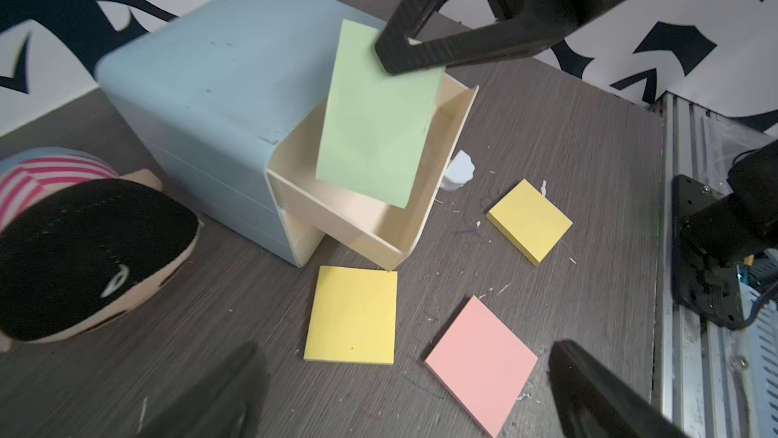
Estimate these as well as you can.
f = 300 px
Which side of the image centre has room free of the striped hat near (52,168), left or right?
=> right
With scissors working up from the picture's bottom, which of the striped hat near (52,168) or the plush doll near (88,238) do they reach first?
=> the plush doll
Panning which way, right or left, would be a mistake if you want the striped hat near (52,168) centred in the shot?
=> right
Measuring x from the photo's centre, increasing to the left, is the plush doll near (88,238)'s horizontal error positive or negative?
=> positive
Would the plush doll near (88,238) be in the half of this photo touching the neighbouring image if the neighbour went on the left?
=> yes
